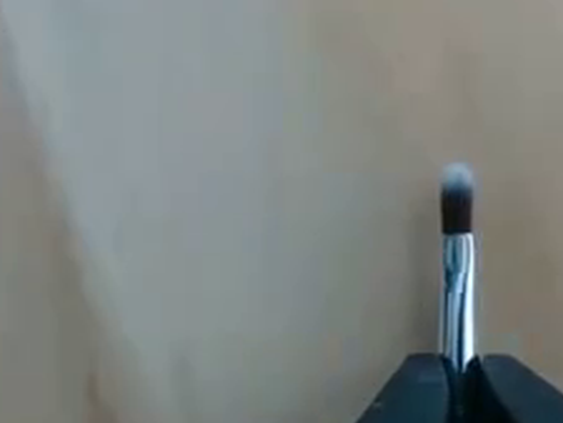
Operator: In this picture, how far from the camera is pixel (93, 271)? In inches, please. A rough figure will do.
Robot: 5 inches
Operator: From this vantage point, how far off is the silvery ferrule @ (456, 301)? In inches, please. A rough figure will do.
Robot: 4 inches
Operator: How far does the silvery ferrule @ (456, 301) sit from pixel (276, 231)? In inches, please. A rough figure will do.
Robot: 1 inch
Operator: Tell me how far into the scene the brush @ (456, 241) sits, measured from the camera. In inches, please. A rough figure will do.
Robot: 4 inches
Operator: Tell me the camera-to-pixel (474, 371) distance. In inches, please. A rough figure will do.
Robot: 4 inches
